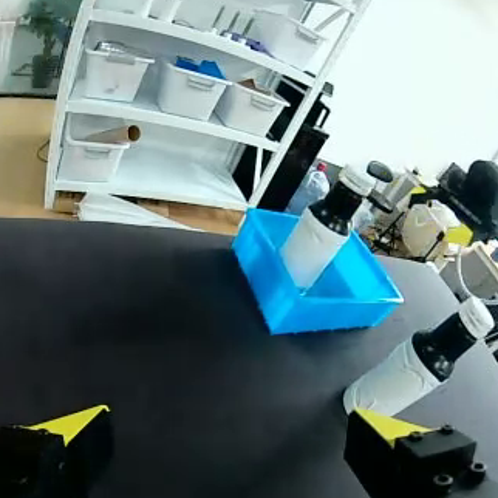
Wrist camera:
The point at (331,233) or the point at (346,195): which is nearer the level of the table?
point at (331,233)
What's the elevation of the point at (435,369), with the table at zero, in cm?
12.6
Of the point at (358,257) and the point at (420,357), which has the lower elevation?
point at (358,257)
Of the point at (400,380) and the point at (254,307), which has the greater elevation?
point at (400,380)
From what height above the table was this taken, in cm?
27.3
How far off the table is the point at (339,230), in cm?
13.5
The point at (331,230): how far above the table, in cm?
13.2
